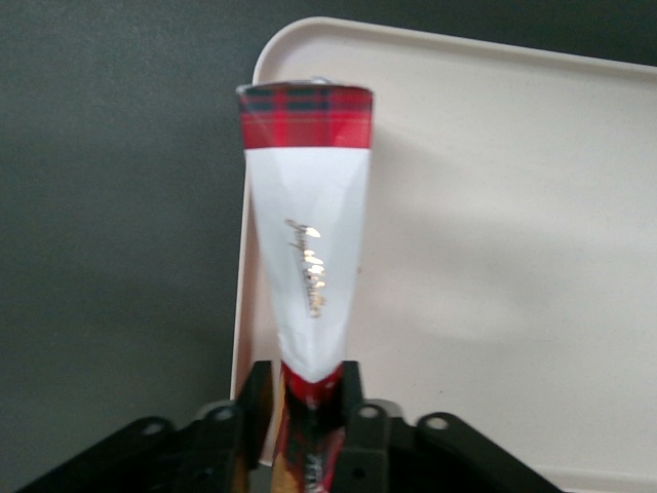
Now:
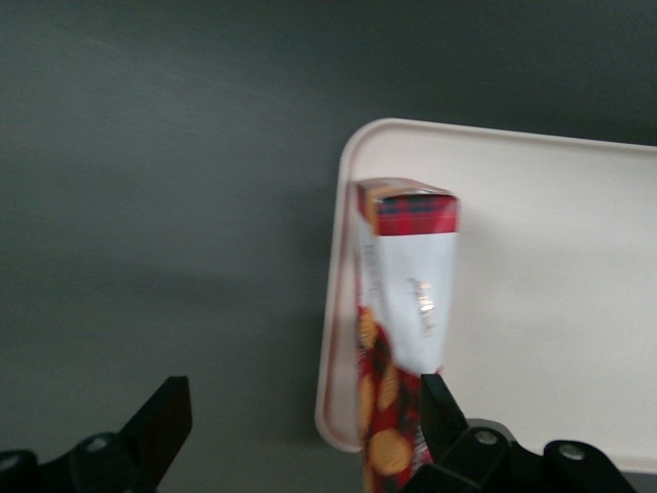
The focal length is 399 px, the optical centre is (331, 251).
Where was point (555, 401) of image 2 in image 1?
[536, 407]
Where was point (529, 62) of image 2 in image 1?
out of view
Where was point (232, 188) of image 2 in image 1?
[111, 114]
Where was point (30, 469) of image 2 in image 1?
on the gripper
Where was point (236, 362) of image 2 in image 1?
[127, 348]
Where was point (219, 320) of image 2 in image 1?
[102, 294]
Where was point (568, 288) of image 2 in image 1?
[557, 263]
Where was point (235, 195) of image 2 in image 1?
[116, 124]
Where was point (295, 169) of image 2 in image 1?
[196, 91]
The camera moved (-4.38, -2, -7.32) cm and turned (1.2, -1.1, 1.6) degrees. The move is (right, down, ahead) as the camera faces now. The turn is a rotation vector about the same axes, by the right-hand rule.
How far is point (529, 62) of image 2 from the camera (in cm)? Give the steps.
Match in image 1: out of view, so can't triangulate
Estimated depth: about 27.3 cm
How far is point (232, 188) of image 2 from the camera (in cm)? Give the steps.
Match in image 1: (111, 114)
Lens distortion: small
Without the rotation = (111, 114) rotated by (-1.2, 1.1, -1.6) degrees = (119, 131)
Parallax in x = 119 - 232 = -113 px
Pixels from centre = 119 - 331 = -212 px
Depth = (focal length * move right - pixels from centre * move ahead) / parallax = (399 * (-4.38) - (-212) * (-7.32)) / (-113) = (-1747.62 - 1551.84) / (-113) = -3299.46 / (-113) = 29.2 cm
